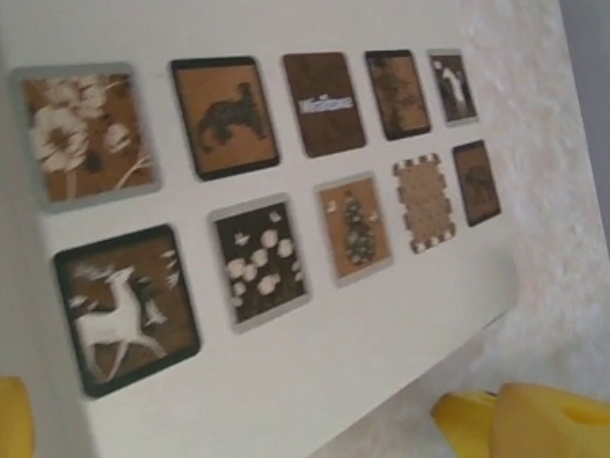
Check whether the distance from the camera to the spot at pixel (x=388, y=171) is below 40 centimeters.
Yes

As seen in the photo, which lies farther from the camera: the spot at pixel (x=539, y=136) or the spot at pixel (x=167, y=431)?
The spot at pixel (x=539, y=136)

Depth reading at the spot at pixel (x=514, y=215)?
About 54.0 centimeters

